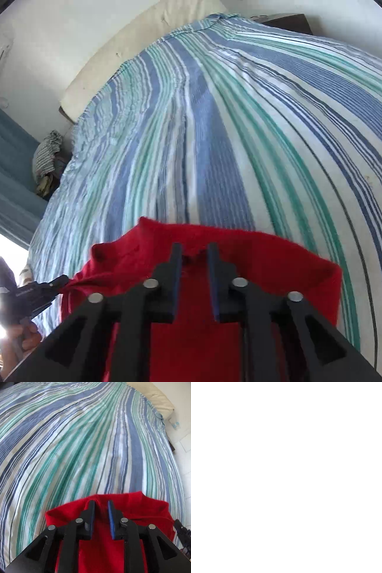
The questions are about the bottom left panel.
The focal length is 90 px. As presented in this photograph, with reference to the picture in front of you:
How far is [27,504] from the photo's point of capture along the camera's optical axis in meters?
0.103

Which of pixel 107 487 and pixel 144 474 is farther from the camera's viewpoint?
pixel 144 474

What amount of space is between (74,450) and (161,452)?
51.6 centimetres

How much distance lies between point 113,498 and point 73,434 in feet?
0.523

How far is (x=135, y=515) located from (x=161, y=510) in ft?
0.334

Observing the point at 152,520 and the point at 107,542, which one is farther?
the point at 152,520

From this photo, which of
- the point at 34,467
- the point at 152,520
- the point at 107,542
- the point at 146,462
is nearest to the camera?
the point at 107,542

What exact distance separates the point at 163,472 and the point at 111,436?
0.918 feet

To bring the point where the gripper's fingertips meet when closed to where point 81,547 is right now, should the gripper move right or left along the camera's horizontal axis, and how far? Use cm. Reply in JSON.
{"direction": "left", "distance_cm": 2.6}

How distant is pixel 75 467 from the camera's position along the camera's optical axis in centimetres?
15.8

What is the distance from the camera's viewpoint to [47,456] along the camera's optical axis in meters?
0.142

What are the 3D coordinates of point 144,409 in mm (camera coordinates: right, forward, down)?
(494, 649, -715)

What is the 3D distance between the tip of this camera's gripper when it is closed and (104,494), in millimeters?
23

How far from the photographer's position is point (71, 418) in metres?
0.206

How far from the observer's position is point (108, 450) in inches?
8.24

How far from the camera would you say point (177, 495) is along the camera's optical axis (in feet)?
1.010

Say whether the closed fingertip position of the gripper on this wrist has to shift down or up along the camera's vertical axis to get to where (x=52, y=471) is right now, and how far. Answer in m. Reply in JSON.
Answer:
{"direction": "up", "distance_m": 0.048}

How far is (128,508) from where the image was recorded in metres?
0.157

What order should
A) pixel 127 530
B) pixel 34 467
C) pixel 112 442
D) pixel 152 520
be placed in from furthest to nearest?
1. pixel 112 442
2. pixel 152 520
3. pixel 34 467
4. pixel 127 530

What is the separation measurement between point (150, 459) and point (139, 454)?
0.225ft

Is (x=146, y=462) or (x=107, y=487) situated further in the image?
(x=146, y=462)

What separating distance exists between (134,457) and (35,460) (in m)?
0.250

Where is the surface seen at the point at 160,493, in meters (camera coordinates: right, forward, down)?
(0.210, 0.237, 0.051)

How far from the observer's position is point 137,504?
0.529 feet

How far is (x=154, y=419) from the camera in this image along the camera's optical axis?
28.28 inches

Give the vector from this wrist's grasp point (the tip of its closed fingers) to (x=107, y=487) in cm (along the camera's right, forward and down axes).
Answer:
(1.5, 3.7, -1.8)

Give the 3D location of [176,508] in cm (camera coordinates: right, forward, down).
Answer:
(36.0, 26.9, 13.9)
